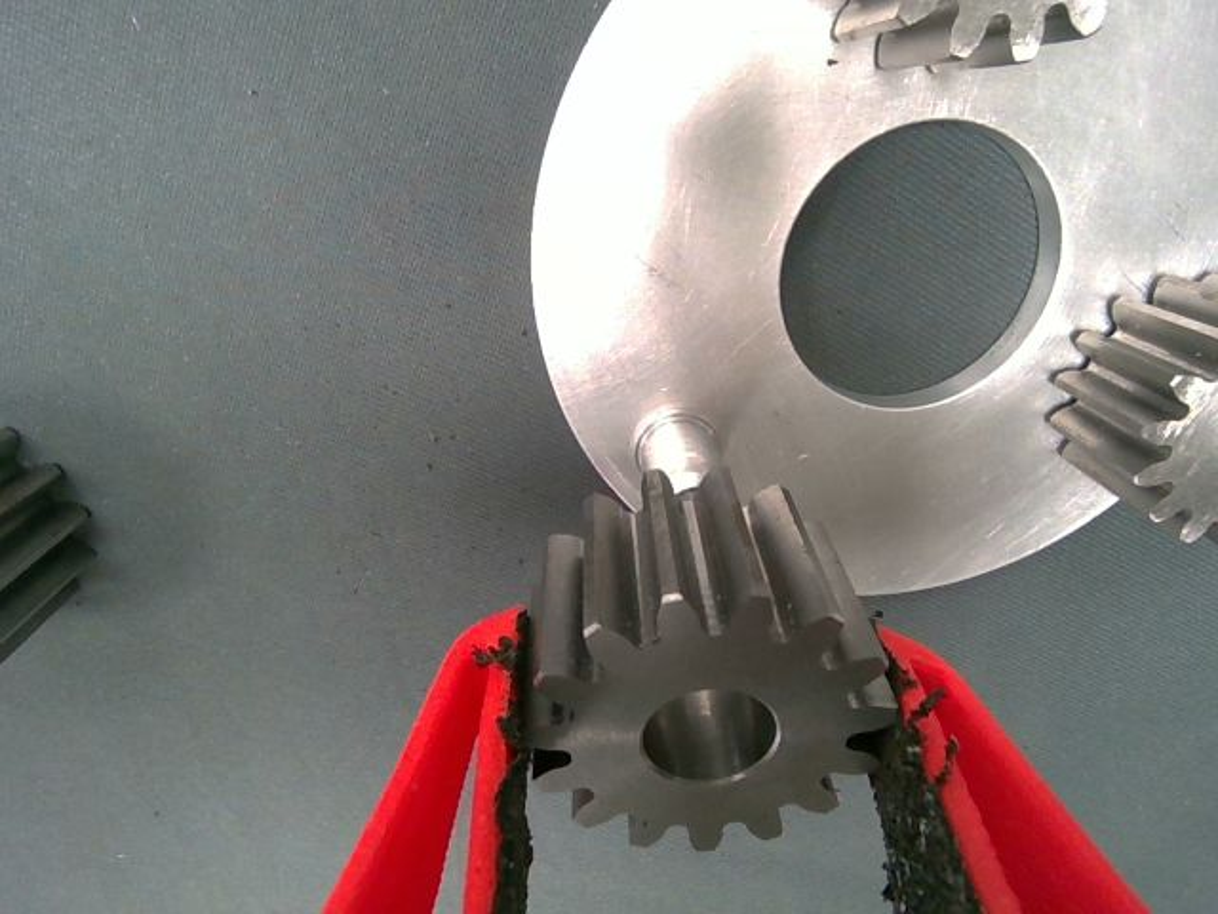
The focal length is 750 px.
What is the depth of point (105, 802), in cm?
18.8
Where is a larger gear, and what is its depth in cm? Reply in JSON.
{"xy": [708, 655], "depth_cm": 7.7}
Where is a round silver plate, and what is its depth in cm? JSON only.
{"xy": [708, 113], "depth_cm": 12.0}
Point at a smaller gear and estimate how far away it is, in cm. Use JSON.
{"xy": [923, 33], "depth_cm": 10.0}
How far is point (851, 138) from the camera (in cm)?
12.3
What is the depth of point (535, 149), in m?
0.127
